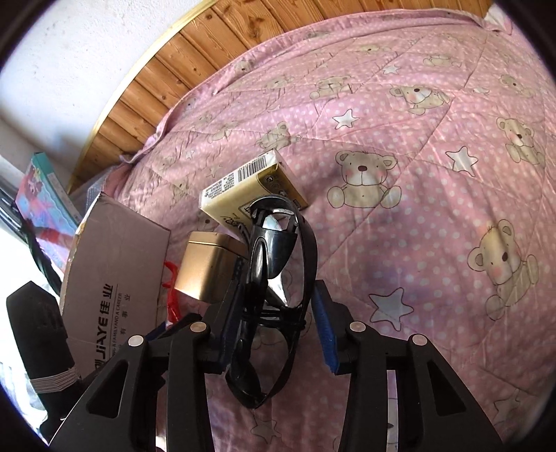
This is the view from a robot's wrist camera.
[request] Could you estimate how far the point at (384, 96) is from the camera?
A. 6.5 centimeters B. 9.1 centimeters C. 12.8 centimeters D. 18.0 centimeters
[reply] D
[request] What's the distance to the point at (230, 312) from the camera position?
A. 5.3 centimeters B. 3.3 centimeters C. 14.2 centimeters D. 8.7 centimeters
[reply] D
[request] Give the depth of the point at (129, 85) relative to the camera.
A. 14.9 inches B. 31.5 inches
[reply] A
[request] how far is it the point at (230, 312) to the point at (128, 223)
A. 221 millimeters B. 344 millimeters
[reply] A
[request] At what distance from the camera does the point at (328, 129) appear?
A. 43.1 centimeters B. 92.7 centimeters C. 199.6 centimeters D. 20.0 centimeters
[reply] D
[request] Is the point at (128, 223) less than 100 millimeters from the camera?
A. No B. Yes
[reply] A
